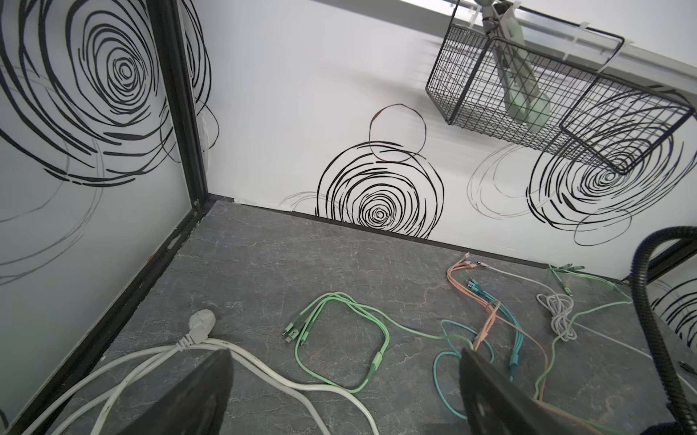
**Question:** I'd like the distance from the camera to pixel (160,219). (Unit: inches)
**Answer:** 18.7 in.

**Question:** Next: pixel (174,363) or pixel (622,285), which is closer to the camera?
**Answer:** Pixel (174,363).

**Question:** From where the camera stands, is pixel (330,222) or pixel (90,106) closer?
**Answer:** Pixel (90,106).

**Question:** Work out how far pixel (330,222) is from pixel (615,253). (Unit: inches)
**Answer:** 30.7 in.

